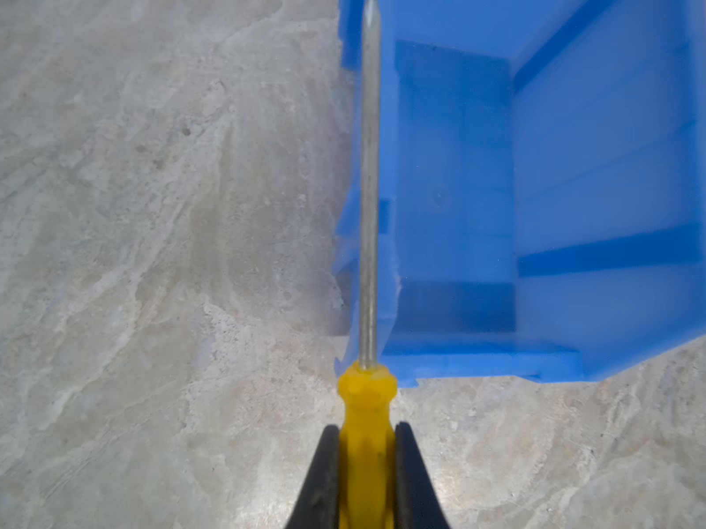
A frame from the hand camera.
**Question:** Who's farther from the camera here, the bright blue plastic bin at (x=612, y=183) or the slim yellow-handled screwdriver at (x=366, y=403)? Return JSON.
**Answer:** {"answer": "bright blue plastic bin"}

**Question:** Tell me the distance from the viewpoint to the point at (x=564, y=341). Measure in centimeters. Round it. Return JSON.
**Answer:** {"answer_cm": 18}

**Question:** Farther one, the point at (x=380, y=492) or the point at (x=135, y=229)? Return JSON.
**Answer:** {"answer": "point at (x=135, y=229)"}

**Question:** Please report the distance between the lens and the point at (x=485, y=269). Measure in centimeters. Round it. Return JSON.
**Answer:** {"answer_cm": 22}

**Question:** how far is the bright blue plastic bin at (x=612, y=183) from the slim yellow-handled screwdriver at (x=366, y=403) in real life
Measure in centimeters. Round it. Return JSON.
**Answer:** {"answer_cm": 17}

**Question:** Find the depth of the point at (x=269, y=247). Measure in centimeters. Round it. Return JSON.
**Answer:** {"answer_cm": 20}

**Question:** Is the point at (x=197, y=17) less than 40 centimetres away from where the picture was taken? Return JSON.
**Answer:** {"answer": true}

